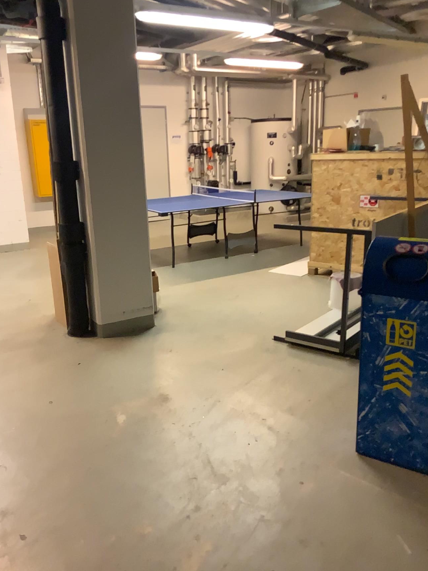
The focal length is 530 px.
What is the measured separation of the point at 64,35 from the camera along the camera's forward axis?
3.85 metres

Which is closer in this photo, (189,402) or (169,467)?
(169,467)

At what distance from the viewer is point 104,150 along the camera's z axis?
405 cm

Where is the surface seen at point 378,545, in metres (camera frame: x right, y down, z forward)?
(0.64, 1.01, 2.06)

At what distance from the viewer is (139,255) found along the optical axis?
14.4 ft

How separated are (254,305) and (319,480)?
2612 millimetres

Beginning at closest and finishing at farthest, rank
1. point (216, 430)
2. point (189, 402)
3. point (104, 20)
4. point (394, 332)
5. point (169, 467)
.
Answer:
1. point (394, 332)
2. point (169, 467)
3. point (216, 430)
4. point (189, 402)
5. point (104, 20)

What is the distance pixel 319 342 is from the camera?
396cm

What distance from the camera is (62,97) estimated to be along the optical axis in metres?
4.00

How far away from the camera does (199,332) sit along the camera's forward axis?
14.3 ft

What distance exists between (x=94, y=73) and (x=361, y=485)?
329 cm

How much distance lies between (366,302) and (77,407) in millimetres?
1816

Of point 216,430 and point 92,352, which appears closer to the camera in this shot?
point 216,430

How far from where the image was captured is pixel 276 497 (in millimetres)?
2352

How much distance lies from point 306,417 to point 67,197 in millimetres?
2470

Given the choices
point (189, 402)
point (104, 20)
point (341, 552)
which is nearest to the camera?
point (341, 552)

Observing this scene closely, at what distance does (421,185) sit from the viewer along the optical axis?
3.95 metres

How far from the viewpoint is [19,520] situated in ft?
7.39

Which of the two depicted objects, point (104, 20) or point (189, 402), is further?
point (104, 20)

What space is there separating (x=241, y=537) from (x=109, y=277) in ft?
8.53

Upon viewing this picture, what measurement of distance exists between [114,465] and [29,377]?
130 centimetres

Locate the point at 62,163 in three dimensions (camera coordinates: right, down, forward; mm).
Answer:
(-1174, -946, 4083)

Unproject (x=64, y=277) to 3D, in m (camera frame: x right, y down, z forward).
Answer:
(-1.22, -0.06, 4.32)
